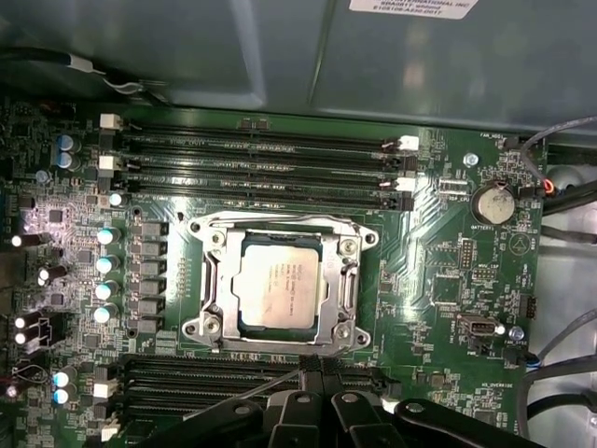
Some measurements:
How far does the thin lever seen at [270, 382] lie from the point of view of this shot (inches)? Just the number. 7.9
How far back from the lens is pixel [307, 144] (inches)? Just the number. 7.6
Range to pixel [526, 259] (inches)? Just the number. 8.1
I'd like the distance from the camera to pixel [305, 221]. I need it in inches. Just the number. 7.8
